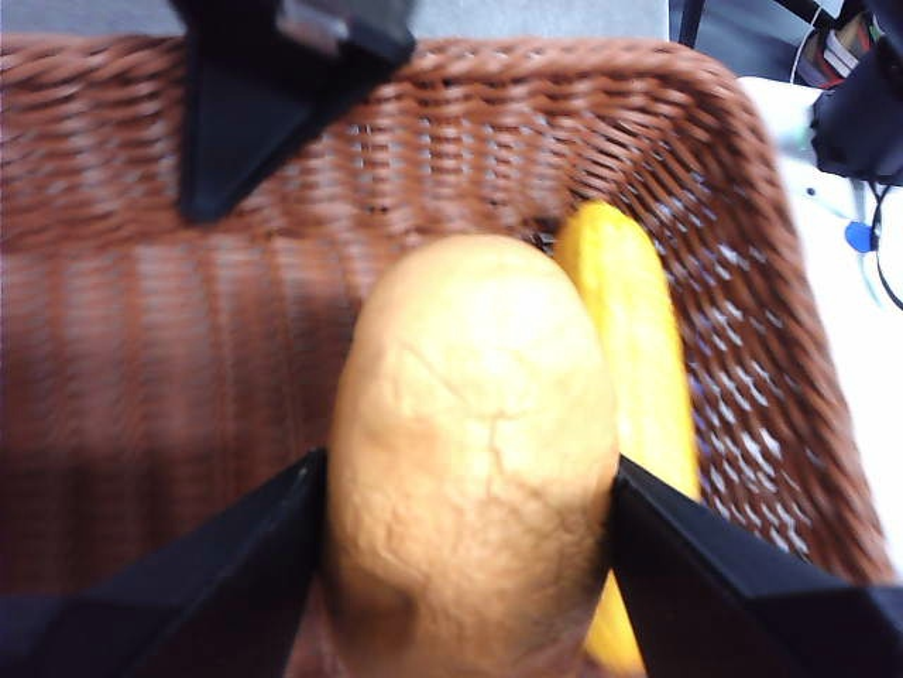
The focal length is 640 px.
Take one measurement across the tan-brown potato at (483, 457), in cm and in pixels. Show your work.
True size ≈ 5.1 cm
Opposite edges: (327, 452), (616, 463)
Size in pixels = √((616 − 327)² + (463 − 452)²) = 289 px
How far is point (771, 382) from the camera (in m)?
0.204
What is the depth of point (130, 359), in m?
0.208
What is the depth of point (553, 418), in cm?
10.2
